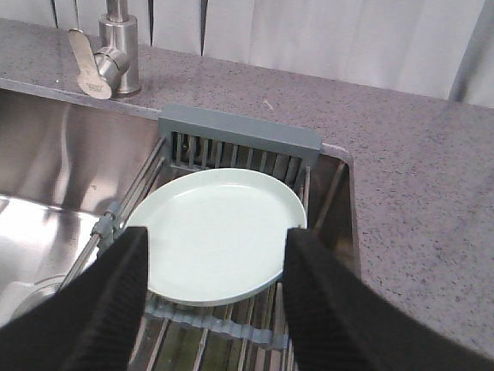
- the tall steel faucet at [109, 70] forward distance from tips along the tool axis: 38 centimetres
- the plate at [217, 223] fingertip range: 33 centimetres
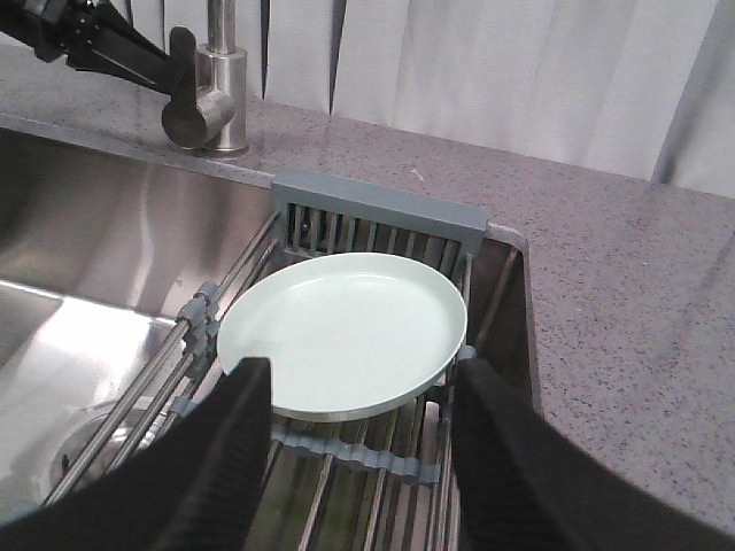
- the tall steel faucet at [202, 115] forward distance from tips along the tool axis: 38 centimetres
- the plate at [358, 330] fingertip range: 32 centimetres
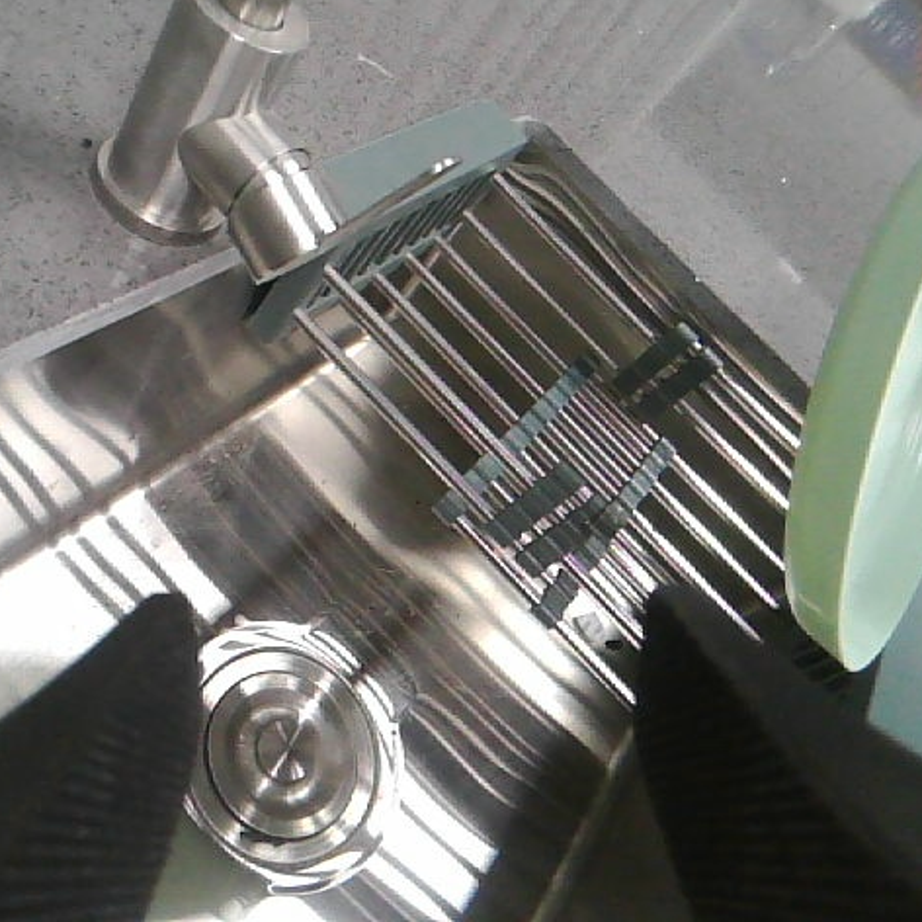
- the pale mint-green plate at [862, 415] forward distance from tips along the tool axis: 13 centimetres
